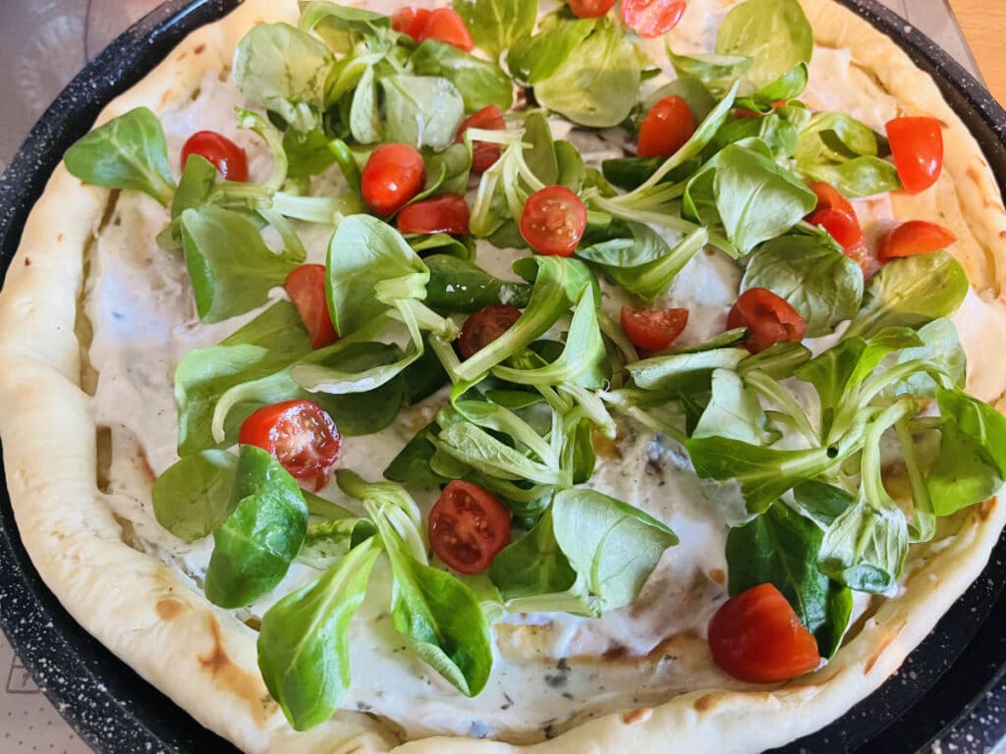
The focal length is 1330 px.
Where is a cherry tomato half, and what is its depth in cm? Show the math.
Position in the image: (761, 637)
Edges: (715, 615), (815, 667)
Size in pixels = √((815 − 715)² + (667 − 615)²) = 113 px
Actual size ≈ 3.1 cm
Depth = focal length × actual size / size in pixels = 1330 × 3.1 / 113 = 36.5 cm
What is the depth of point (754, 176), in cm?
39.8
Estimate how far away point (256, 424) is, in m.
0.367
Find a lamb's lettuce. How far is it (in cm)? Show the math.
Position in the image: (256, 532)
Edges: (235, 606), (275, 459)
Size in pixels = √((275 − 235)² + (606 − 459)²) = 152 px
Actual size ≈ 3.9 cm
Depth = focal length × actual size / size in pixels = 1330 × 3.9 / 152 = 34.1 cm
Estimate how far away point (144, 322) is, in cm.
42.8
